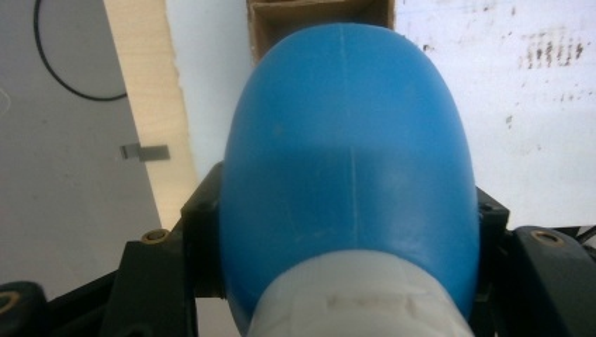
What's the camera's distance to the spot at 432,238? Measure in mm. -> roughly 66 millimeters
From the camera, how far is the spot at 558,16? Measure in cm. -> roughly 34.5 centimeters
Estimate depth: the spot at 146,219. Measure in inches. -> roughly 46.2 inches
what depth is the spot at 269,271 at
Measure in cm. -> roughly 6.5 centimeters
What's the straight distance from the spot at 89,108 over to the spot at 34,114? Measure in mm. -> roughly 198 millimeters
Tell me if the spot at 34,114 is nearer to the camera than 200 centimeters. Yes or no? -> yes
